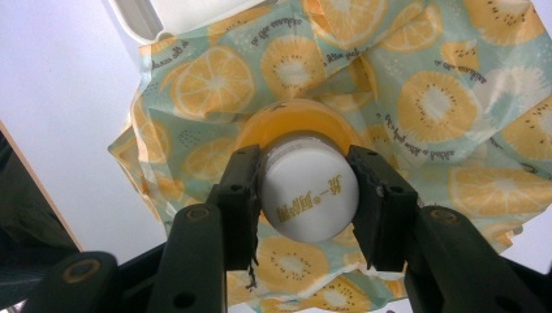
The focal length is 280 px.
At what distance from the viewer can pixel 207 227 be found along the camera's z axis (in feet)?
0.22

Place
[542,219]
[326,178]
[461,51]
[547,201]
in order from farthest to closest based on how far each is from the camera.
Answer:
1. [542,219]
2. [461,51]
3. [547,201]
4. [326,178]

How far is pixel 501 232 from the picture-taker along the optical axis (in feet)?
0.55

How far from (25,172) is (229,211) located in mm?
358

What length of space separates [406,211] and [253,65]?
0.13 m

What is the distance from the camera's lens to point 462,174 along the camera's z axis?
0.545ft

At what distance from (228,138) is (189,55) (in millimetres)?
69

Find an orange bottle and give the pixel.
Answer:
(310, 189)

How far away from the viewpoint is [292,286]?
19.1cm

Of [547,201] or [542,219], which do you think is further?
[542,219]

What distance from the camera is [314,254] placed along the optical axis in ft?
0.60

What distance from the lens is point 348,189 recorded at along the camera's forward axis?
0.284 feet

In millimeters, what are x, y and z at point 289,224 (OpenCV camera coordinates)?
(4, 21, 88)

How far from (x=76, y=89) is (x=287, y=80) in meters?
0.18

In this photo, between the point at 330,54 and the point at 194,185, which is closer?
the point at 330,54

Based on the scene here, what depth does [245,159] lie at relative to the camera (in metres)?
0.09

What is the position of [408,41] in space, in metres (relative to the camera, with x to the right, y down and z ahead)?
(0.088, -0.077, 0.187)

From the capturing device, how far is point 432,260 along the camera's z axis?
0.06 meters
